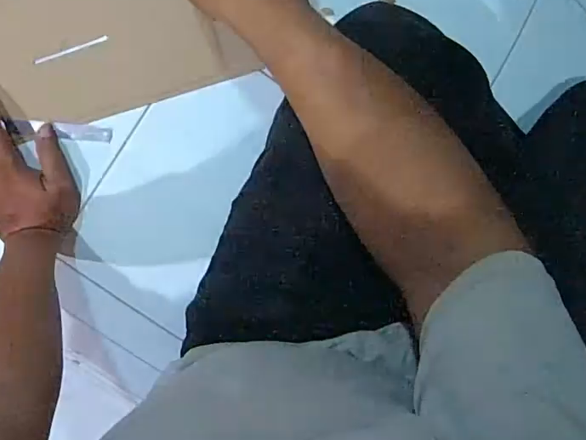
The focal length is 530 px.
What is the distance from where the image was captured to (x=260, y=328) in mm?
483

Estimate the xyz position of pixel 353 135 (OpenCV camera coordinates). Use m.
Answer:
(0.042, -0.054, 0.350)

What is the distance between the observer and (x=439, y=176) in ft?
1.110

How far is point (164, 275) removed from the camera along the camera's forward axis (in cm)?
54.6

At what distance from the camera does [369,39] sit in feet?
1.461

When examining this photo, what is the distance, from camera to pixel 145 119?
1.687ft

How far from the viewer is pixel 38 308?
423 mm

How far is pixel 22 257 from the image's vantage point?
46.3cm

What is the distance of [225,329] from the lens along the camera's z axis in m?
0.504

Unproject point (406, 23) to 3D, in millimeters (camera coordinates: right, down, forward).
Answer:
(113, -168, 450)

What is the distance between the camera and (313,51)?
360 millimetres

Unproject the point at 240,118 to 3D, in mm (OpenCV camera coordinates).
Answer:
(-51, -99, 509)

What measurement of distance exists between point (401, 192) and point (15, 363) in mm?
310
